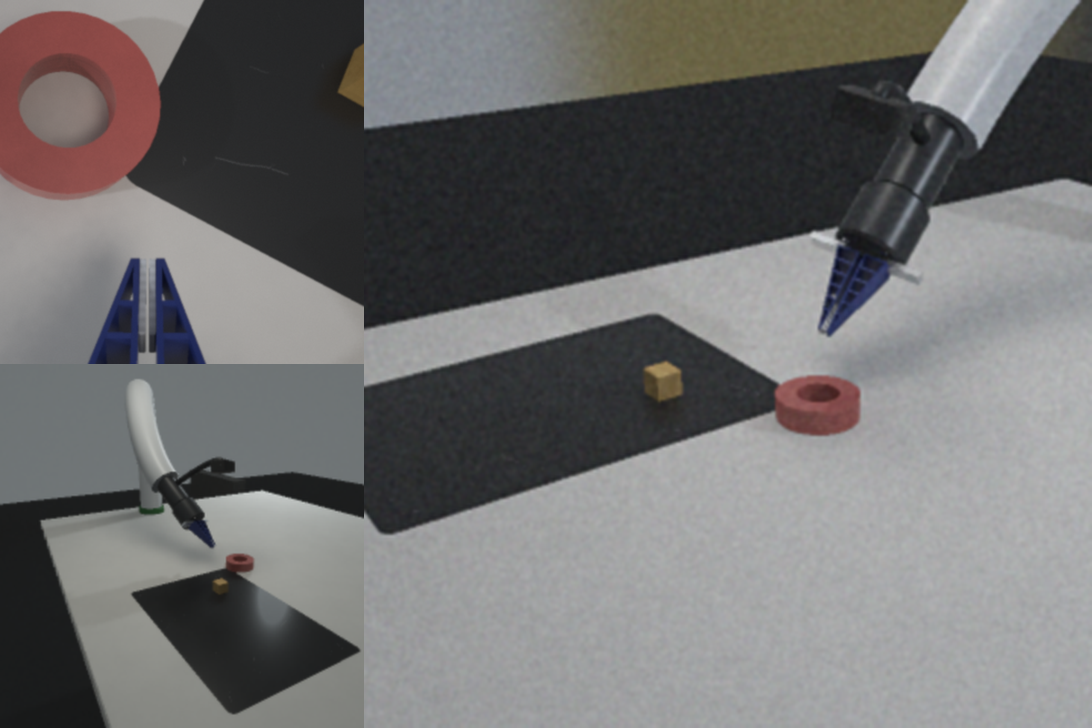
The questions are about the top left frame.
Question: Measure how far the roll of tape is from the gripper's fingertips. Answer in a sentence.
Answer: The separation between the fingertips and the roll of tape measures 8 centimetres.

